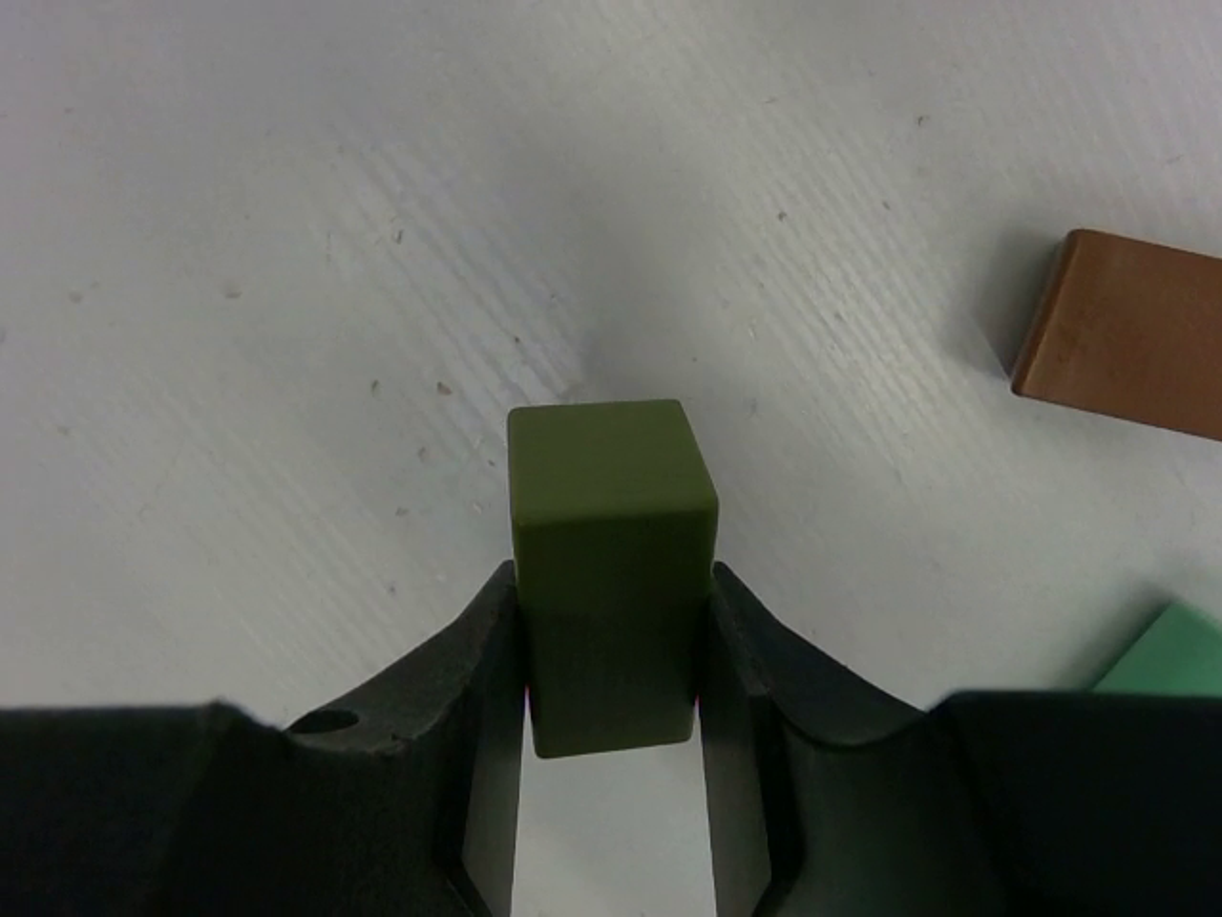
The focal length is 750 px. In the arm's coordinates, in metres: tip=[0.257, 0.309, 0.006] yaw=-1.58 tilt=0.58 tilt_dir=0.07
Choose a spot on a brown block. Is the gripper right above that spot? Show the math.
Brown block: pixel (1127, 333)
Spot straight below the gripper: (619, 560)
Error right in the picture ≈ 0.086 m
Error up in the picture ≈ 0.047 m
Picture right, in the arm's axes = (cos(yaw), sin(yaw)) = (cos(-1.58), sin(-1.58)) = (-0.009, -1.000)
Picture up, in the arm's axes = (-sin(yaw), cos(yaw)) = (1.000, -0.009)
Move = error right × picture right + error up × picture up = 0.086 × (-0.009, -1.000) + 0.047 × (1.000, -0.009) = (0.046, -0.086) m
Target = tip + move = (0.257, 0.309) + (0.046, -0.086) = (0.303, 0.223) m
Distance to move = √(0.046² + (-0.086)²) = 0.098 m
Lined up (within 0.02 m)? 0.098 ≥ 0.02, so no
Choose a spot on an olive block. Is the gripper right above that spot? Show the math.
Olive block: pixel (613, 497)
Spot straight below the gripper: (619, 560)
Error right in the picture ≈ 0.002 m
Error up in the picture ≈ 0.026 m
Picture right, in the arm's axes = (cos(yaw), sin(yaw)) = (cos(-1.58), sin(-1.58)) = (-0.009, -1.000)
Picture up, in the arm's axes = (-sin(yaw), cos(yaw)) = (1.000, -0.009)
Move = error right × picture right + error up × picture up = 0.002 × (-0.009, -1.000) + 0.026 × (1.000, -0.009) = (0.026, -0.002) m
Target = tip + move = (0.257, 0.309) + (0.026, -0.002) = (0.283, 0.307) m
Distance to move = √(0.026² + (-0.002)²) = 0.026 m
Lined up (within 0.02 m)? 0.026 ≥ 0.02, so no
